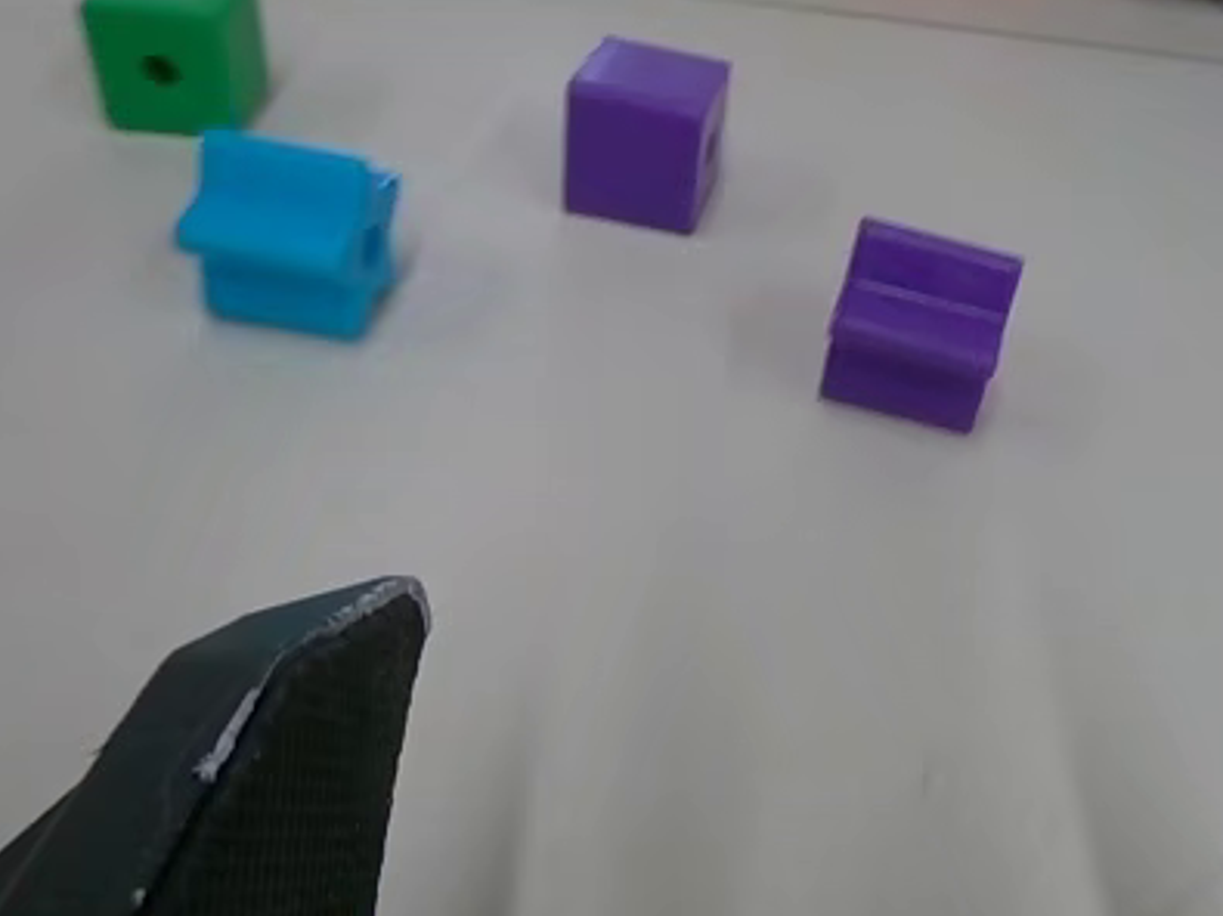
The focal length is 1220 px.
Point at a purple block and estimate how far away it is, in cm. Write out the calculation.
Position in the image: (645, 106)
Edges: (625, 222), (658, 49)
Apparent size = √((658 − 625)² + (222 − 49)²) = 176 px
Actual size ≈ 3.6 cm
Distance = focal length × actual size / apparent size = 1220 × 3.6 / 176 = 25.0 cm
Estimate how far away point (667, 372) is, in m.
0.220
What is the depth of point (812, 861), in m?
0.148
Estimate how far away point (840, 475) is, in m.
0.204
